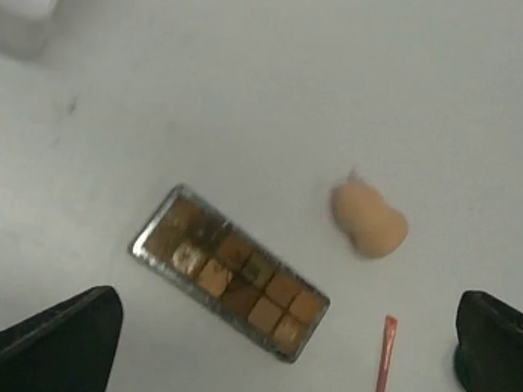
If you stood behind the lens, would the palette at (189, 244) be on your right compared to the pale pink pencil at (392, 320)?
No

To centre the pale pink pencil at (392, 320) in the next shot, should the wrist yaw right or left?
Right

